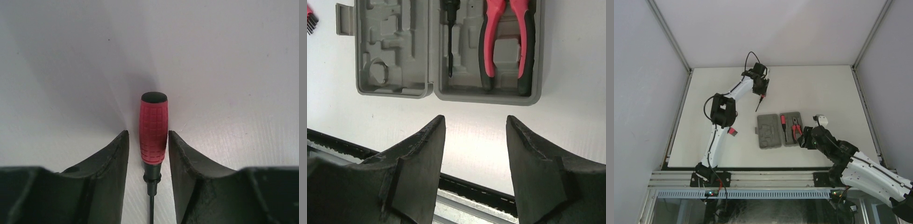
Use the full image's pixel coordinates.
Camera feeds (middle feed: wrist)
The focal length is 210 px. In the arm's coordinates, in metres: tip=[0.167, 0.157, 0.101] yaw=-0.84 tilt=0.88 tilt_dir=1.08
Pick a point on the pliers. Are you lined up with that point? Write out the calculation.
Pliers: pixel (523, 5)
Spot straight below the gripper: (501, 106)
Offset right in the picture ~ 0.020 m
Offset up in the picture ~ 0.099 m
Picture right, in the arm's axes = (cos(yaw), sin(yaw)) = (cos(-0.84), sin(-0.84)) = (0.667, -0.745)
Picture up, in the arm's axes = (-sin(yaw), cos(yaw)) = (0.745, 0.667)
Move = offset right * picture right + offset up * picture up = 0.020 * (0.667, -0.745) + 0.099 * (0.745, 0.667) = (0.087, 0.051) m
Target = tip + move = (0.167, 0.157) + (0.087, 0.051) = (0.254, 0.208) m
Length of the move = sqrt(0.087**2 + 0.051**2) = 0.101 m
Lined up (within 0.02 m)? 0.101 >= 0.02, so no
